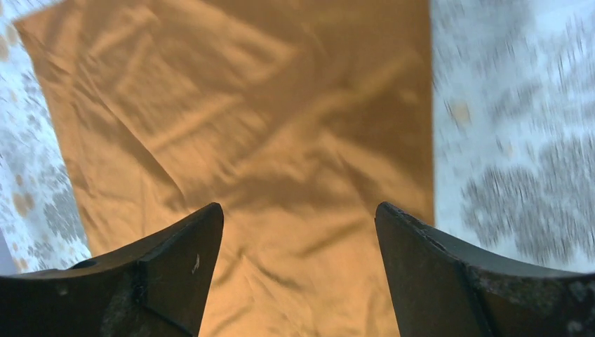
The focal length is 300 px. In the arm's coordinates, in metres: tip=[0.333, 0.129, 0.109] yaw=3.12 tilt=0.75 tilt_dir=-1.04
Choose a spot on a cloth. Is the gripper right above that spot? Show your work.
Cloth: pixel (248, 105)
Going straight down, the gripper lands at: (358, 164)
Offset right in the picture ≈ -0.102 m
Offset up in the picture ≈ 0.045 m
Picture right, in the arm's axes = (cos(yaw), sin(yaw)) = (cos(3.12), sin(3.12)) = (-1.000, 0.022)
Picture up, in the arm's axes = (-sin(yaw), cos(yaw)) = (-0.022, -1.000)
Move = offset right × picture right + offset up × picture up = -0.102 × (-1.000, 0.022) + 0.045 × (-0.022, -1.000) = (0.101, -0.047) m
Goal = tip + move = (0.333, 0.129) + (0.101, -0.047) = (0.434, 0.082) m
Distance to move = √(0.101² + (-0.047)²) = 0.111 m
Lined up (within 0.02 m)? 0.111 ≥ 0.02, so no
